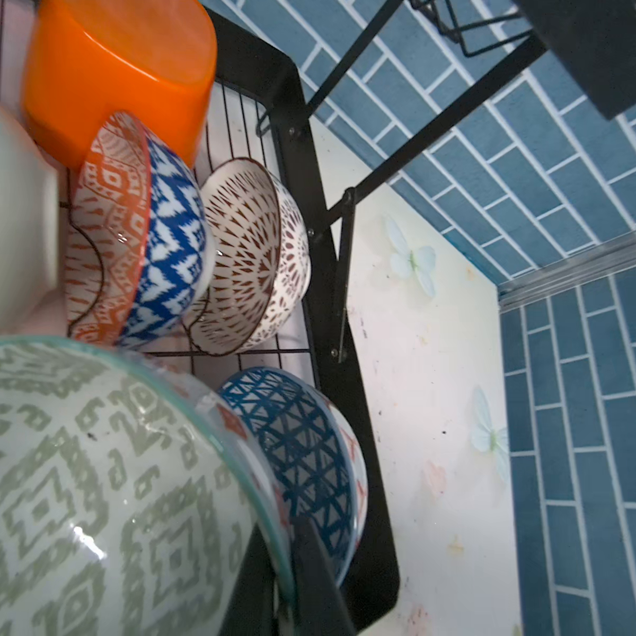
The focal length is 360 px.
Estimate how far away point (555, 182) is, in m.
0.469
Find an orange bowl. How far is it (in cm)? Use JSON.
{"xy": [113, 54], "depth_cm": 17.4}
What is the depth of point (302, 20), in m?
0.392
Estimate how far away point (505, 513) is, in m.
0.433
